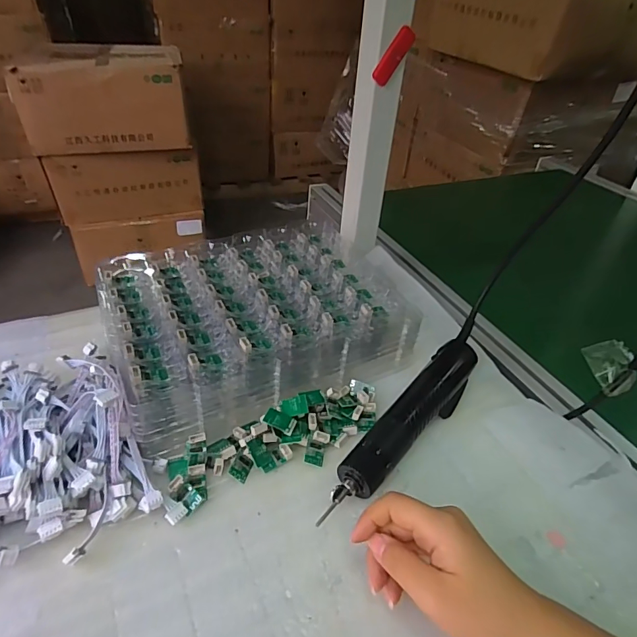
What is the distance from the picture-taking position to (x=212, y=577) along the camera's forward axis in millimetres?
291

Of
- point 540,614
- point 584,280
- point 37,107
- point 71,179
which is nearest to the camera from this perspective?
point 540,614

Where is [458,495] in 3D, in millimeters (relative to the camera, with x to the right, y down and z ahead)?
(115, 145, 354)

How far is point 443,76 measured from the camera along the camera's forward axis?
69.01 inches

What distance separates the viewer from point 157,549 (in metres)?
0.304

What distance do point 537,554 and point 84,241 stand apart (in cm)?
197.7

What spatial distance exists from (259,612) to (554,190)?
3.814ft

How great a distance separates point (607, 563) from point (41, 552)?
1.315 ft

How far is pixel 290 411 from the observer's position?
0.377 metres

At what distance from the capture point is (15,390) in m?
0.364

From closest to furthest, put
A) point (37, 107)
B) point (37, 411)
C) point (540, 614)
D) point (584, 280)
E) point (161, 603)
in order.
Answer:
point (540, 614) < point (161, 603) < point (37, 411) < point (584, 280) < point (37, 107)

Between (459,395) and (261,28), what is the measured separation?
2632mm

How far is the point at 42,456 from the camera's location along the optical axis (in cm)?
31.0

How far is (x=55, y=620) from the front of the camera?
26.7 centimetres

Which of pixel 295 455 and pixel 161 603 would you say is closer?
pixel 161 603

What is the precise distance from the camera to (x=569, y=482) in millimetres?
361

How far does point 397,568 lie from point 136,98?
179.6 centimetres

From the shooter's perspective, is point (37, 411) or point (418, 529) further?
point (37, 411)

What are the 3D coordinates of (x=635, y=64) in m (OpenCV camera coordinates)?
(1.075, -0.863, 1.467)

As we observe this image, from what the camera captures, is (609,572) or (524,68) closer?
(609,572)

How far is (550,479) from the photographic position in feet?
1.192

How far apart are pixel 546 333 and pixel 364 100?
999 mm

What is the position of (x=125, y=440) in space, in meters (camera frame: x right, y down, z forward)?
(-0.154, 0.097, 0.344)
